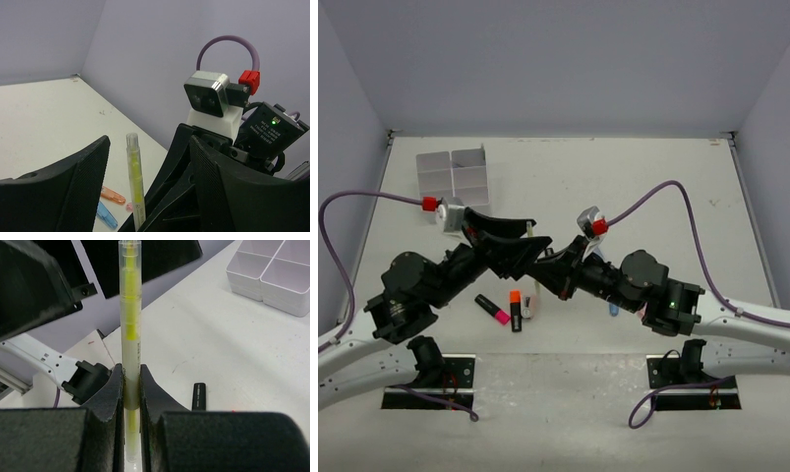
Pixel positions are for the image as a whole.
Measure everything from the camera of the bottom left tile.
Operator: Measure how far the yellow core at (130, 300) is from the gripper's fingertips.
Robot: ~6.1 cm
